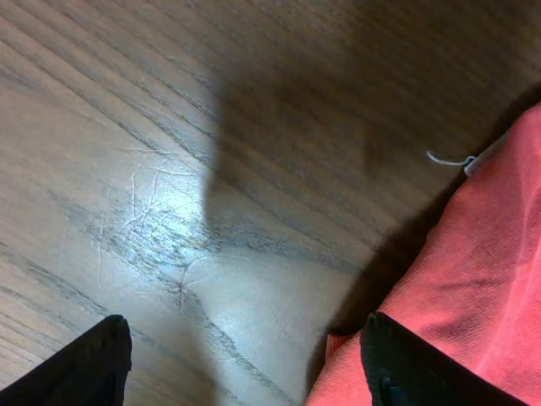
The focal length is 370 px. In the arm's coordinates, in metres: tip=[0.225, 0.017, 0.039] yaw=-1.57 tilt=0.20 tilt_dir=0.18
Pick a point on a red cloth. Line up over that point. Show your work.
Red cloth: pixel (497, 294)
Going straight down, the gripper lands at: (248, 254)
Gap right in the image ≈ 0.094 m
Gap up in the image ≈ -0.010 m
Image right, in the arm's axes = (cos(yaw), sin(yaw)) = (cos(-1.57), sin(-1.57)) = (0.001, -1.000)
Image up, in the arm's axes = (-sin(yaw), cos(yaw)) = (1.000, 0.001)
Move = gap right · image right + gap up · image up = 0.094 · (0.001, -1.000) + (-0.010) · (1.000, 0.001) = (-0.010, -0.094) m
New position = tip + move = (0.225, 0.017) + (-0.010, -0.094) = (0.215, -0.077) m
Distance to move = √((-0.010)² + (-0.094)²) = 0.095 m
Lined up before moving (within 0.02 m)? 0.095 ≥ 0.02, so no
